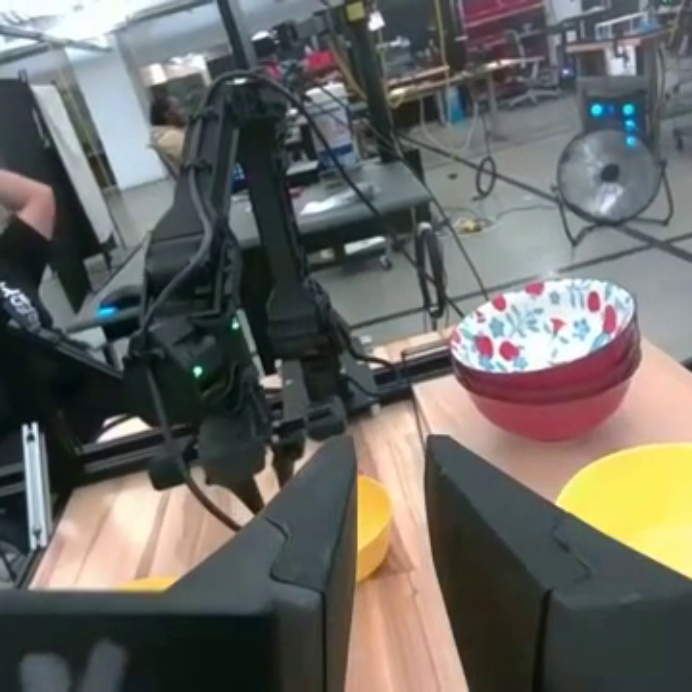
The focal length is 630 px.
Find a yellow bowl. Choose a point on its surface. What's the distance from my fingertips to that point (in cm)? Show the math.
Where the fingertips would meet: at (390, 457), depth ~ 10.9 cm
Yellow bowl: at (371, 493), depth ~ 59.8 cm
Ahead = object depth - fingertip depth = 59.8 - 10.9 = 48.9 cm
Right of the fingertips ~ 3.0 cm
Down from the fingertips ~ 11.7 cm
Straight-line distance = sqrt(ahead**2 + right**2 + down**2) = sqrt(48.9**2 + 3.0**2 + 11.7**2) = 50.4 cm
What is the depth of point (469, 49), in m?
4.961
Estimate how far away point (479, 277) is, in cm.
334.3
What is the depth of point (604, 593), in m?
0.057
